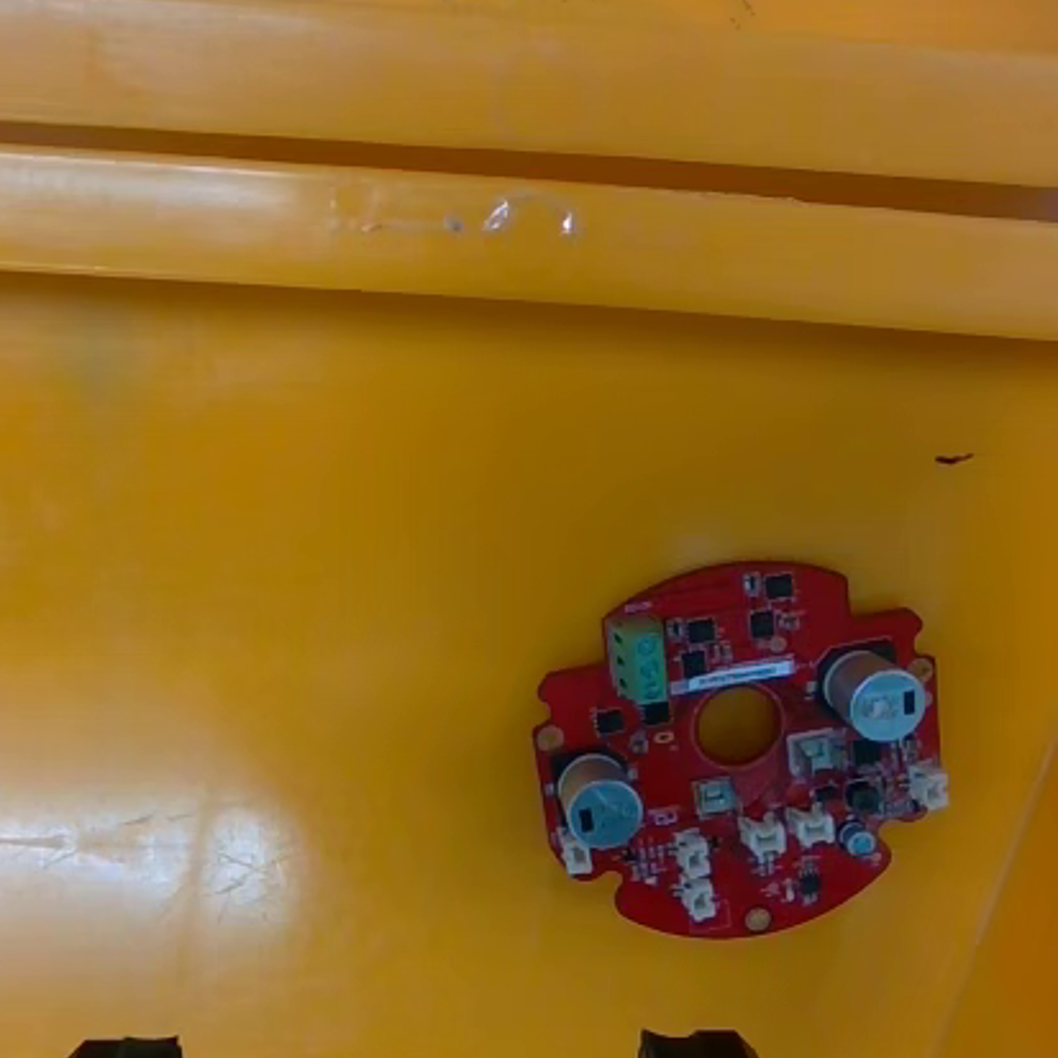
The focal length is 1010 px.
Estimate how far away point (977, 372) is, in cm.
20.6
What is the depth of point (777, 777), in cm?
23.0
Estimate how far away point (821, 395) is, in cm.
20.7
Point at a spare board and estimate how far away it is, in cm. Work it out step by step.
Location: (739, 746)
Endpoints: (540, 768), (935, 731)
Size in the image = √((935 − 540)² + (768 − 731)²) = 397 px
Real size ≈ 9.0 cm
Depth = focal length × real size / size in the image = 1010 × 9.0 / 397 = 22.9 cm
